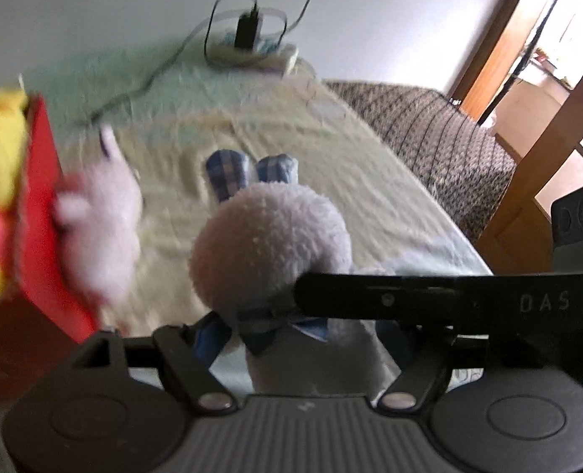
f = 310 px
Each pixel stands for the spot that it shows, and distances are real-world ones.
- the spot at 305,220 / the spot at 395,238 distance: 25.1 centimeters
- estimated 3D distance, the spot at 225,258 to the spot at 162,241: 18.7 centimeters
- depth of the spot at 395,238: 34.1 centimeters
- Distance (the spot at 129,458, the spot at 116,311): 21.8 centimeters
- farther one between the spot at 305,220 and the spot at 129,458: The spot at 305,220
